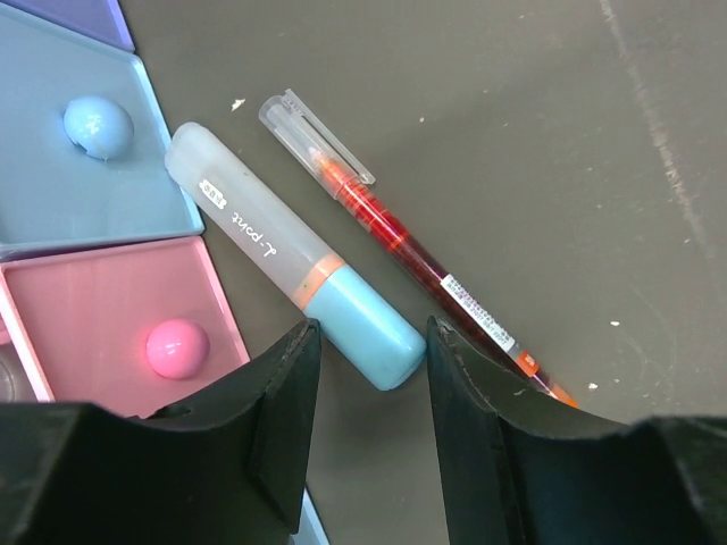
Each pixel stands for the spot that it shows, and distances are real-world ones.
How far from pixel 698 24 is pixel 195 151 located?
15.0cm

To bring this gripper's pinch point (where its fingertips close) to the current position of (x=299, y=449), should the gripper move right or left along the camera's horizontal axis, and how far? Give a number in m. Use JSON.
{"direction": "left", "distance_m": 0.019}

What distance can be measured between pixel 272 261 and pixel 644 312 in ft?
0.38

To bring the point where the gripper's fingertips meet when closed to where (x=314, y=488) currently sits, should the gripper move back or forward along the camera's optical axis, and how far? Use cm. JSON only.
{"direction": "forward", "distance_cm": 3.1}

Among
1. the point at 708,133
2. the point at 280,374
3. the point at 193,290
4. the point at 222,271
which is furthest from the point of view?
the point at 222,271

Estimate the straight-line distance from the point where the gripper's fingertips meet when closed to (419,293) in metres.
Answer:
0.02

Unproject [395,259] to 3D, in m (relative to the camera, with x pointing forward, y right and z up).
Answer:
(0.154, 0.009, 0.005)

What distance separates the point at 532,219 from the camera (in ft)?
0.45

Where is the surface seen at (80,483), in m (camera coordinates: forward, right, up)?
(0.037, -0.024, -0.018)

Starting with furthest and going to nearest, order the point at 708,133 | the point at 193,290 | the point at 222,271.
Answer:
the point at 222,271
the point at 193,290
the point at 708,133

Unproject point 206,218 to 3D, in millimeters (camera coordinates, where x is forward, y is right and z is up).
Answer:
(173, -64, 21)

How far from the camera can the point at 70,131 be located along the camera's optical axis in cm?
12.4

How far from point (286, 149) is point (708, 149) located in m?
0.13

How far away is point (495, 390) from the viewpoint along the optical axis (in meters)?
0.09

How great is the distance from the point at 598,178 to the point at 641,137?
0.050 ft

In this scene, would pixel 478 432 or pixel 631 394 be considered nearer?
pixel 478 432

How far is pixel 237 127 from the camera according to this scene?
6.53 inches

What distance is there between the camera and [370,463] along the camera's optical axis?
170 mm

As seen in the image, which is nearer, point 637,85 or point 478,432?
point 478,432

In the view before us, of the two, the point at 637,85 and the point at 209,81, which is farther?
the point at 209,81

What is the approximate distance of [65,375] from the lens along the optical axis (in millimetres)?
107

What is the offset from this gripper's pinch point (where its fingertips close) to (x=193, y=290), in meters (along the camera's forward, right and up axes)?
(0.006, -0.063, 0.013)

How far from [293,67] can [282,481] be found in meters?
0.13

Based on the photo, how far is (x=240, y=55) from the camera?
16.1cm

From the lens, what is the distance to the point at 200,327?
0.486 ft

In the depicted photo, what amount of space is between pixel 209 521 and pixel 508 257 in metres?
0.11

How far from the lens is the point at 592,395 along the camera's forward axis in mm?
140
